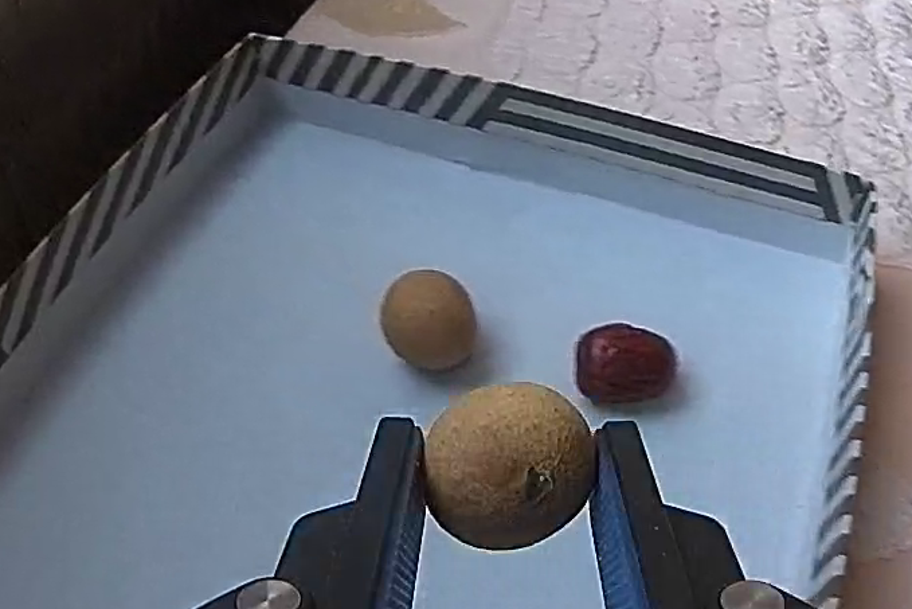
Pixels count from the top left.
Q1. A helper must lay a rope straight from the camera to one object. Which requires the shortest rope, the tan round fruit near [509, 456] or the red date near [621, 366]?
(A) the tan round fruit
(B) the red date
A1. A

Q2. If the red date were slid sideways to the nearer side edge of the photo, which edge would it reach, right or left?
(A) right
(B) left
A2. A

